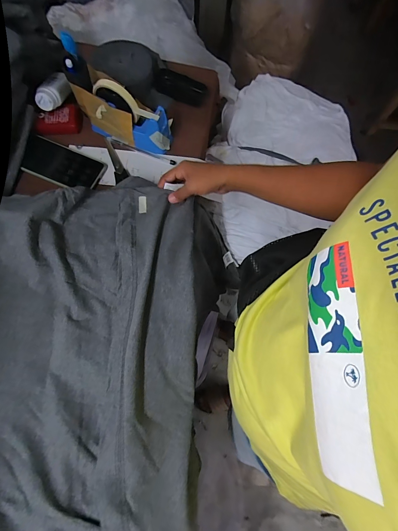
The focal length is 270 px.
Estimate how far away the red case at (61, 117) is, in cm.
52.8
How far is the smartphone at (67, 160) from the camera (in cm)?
51.2
